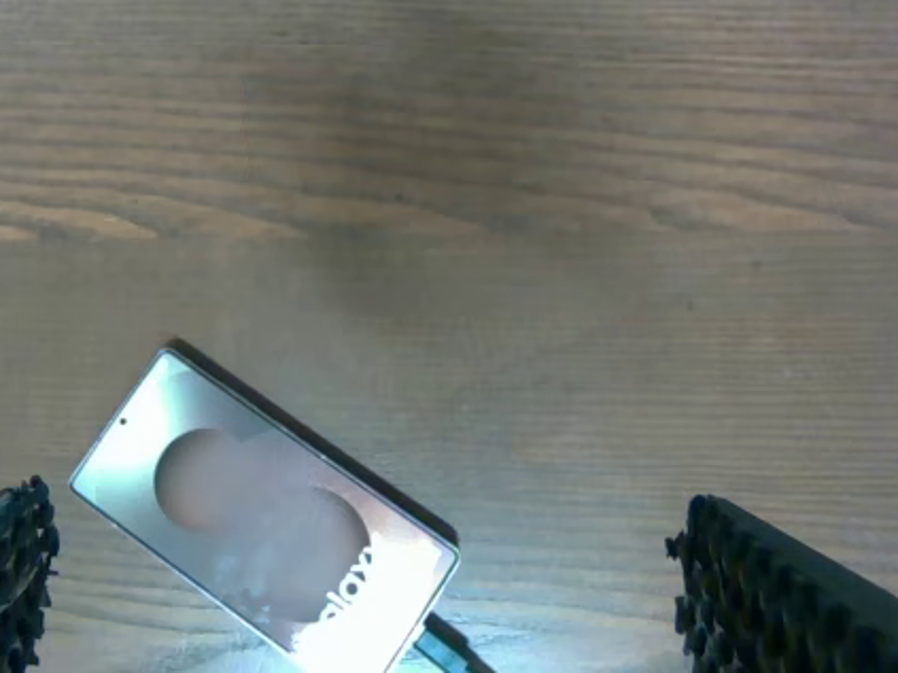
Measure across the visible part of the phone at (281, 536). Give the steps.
Physical size ≈ 16.3 cm
Endpoints: (111, 419), (419, 631)
Size in pixels = √((419 - 111)² + (631 - 419)²) = 374 px
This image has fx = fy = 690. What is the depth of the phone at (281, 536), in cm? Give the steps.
Distance from the camera = focal length × physical size / size in pixels = 690 × 16.3 / 374 = 30.1 cm
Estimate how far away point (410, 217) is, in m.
0.335
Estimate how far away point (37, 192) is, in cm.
34.1
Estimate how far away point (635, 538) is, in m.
0.304
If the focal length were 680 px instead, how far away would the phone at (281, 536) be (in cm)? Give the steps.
Distance from the camera = focal length × physical size / size in pixels = 680 × 16.3 / 374 = 29.6 cm
